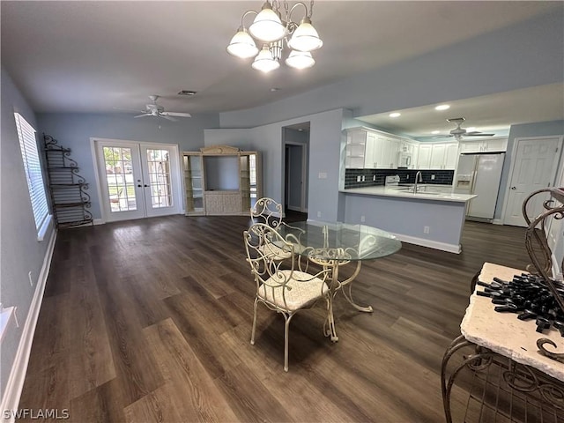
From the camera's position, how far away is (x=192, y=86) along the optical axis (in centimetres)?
401

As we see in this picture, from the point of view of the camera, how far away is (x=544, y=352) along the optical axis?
78cm

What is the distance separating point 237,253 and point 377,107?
331cm

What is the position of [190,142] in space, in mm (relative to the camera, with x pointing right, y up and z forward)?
(-2540, 1927, 6441)

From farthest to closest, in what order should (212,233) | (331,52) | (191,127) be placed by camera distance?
(191,127) > (212,233) > (331,52)

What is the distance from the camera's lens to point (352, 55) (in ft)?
10.2

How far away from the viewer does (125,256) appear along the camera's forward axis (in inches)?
135

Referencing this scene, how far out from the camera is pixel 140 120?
18.8 ft

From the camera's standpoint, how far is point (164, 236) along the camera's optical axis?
4434mm

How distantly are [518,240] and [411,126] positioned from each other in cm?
298

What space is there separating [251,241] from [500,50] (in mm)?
4150

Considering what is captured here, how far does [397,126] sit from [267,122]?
3068 millimetres

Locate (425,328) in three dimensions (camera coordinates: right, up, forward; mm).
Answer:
(1192, -972, 1925)

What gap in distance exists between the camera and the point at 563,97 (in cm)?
299

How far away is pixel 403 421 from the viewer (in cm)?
122

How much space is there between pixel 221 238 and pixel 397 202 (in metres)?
3.24

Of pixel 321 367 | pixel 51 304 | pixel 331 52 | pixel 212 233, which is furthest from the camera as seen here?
pixel 212 233

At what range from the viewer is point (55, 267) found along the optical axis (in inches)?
121

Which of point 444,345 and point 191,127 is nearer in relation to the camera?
point 444,345

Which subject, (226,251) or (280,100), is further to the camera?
(280,100)

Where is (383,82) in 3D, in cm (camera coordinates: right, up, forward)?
(164, 208, 372)

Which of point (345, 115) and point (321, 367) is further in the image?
point (345, 115)

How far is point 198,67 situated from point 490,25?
353cm
